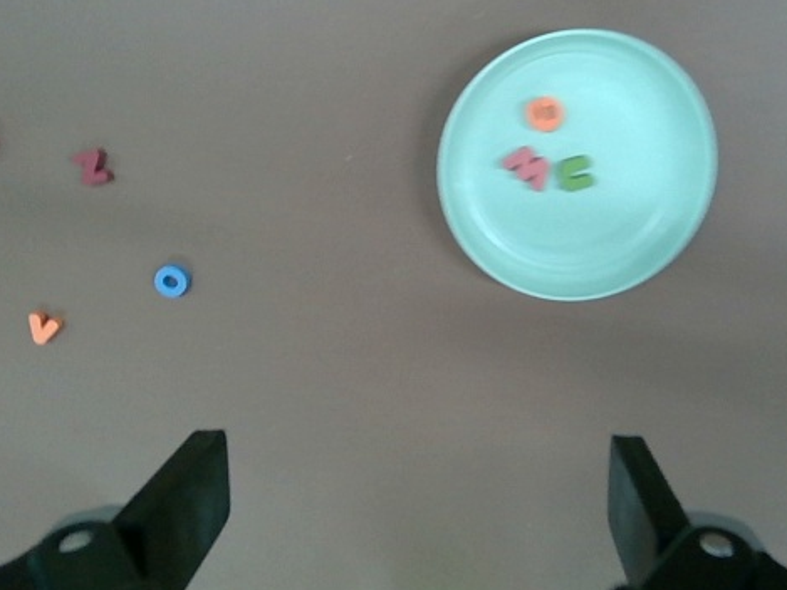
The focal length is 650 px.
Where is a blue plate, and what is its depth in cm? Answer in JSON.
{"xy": [576, 243], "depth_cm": 50.1}
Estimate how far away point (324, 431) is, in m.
0.549
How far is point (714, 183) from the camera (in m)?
0.498
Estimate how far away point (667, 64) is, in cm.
44.9
